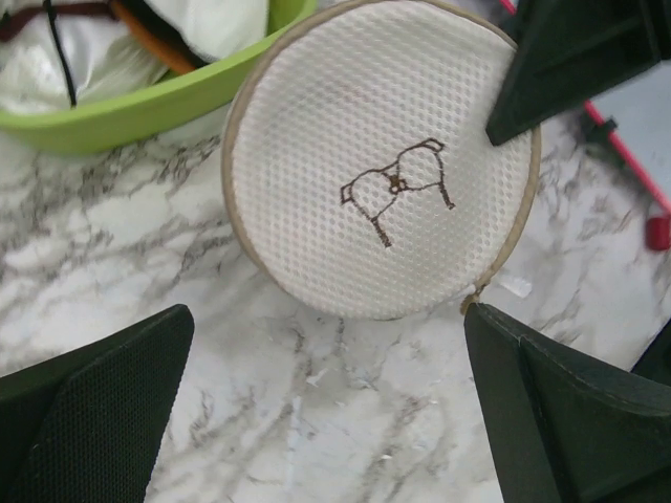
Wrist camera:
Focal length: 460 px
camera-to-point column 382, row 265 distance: 235 mm.
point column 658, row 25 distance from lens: 195 mm.
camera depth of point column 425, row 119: 219 mm.
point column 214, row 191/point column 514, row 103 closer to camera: Point column 514, row 103.
